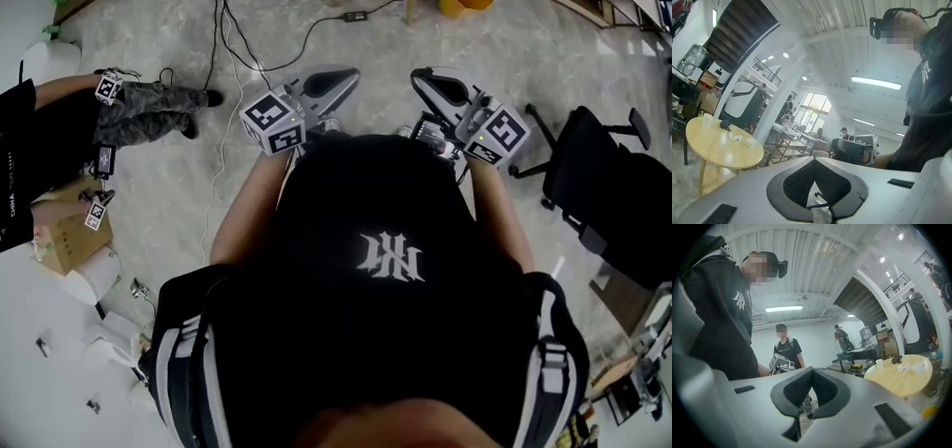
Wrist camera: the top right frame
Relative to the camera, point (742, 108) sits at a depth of 57 in.
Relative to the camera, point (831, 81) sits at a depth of 114 in.
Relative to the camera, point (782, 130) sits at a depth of 58 in.
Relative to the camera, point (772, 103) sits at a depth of 63 in.
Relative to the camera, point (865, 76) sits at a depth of 66 in.
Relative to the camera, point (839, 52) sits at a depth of 67 in.
